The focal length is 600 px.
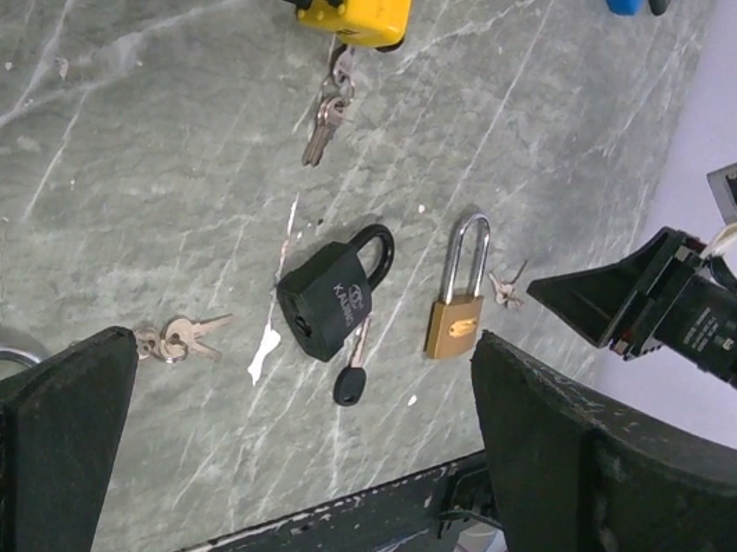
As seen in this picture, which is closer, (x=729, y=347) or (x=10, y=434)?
(x=10, y=434)

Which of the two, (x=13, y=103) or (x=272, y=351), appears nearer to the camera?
(x=13, y=103)

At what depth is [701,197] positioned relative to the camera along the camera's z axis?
801 mm

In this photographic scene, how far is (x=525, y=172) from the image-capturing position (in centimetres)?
51.7

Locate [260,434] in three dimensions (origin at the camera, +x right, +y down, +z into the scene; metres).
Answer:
(-0.068, 0.098, 0.368)

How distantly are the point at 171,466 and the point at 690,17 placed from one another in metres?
0.718

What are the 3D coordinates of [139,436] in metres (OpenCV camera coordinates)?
(-0.118, 0.083, 0.301)

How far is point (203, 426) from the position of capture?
1.087 feet

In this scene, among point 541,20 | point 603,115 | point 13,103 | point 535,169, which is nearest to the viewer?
point 13,103

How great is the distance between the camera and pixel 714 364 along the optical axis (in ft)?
1.410

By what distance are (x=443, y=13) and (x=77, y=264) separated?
270 mm

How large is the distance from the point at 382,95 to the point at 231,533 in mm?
289

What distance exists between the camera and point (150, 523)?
32.3 centimetres

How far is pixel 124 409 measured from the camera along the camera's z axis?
138 millimetres

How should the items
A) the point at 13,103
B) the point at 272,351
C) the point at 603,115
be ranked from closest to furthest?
the point at 13,103 → the point at 272,351 → the point at 603,115

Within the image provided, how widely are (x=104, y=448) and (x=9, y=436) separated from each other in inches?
1.63

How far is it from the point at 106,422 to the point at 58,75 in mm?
160

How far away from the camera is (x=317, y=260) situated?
0.346 m

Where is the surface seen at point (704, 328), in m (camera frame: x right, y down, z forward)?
(0.231, 0.036, 0.430)

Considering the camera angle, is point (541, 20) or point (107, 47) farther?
point (541, 20)

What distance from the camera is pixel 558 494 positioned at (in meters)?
0.096

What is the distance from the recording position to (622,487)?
7.6 cm

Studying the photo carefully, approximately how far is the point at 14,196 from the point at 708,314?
42.7 centimetres
